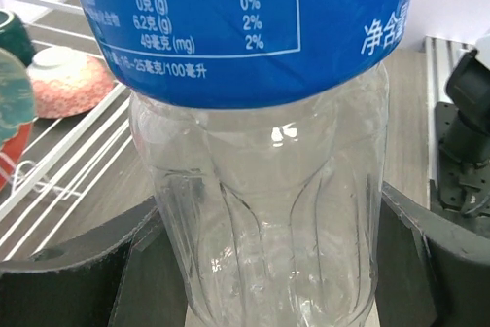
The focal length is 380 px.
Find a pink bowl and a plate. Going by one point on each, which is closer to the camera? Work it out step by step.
Pink bowl: at (70, 81), depth ≈ 47.6 cm
Plate: at (5, 90), depth ≈ 35.9 cm
Comparison: 35.9 < 47.6
Answer: plate
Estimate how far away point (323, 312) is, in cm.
10.8
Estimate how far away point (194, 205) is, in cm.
8.9
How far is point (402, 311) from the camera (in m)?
0.099
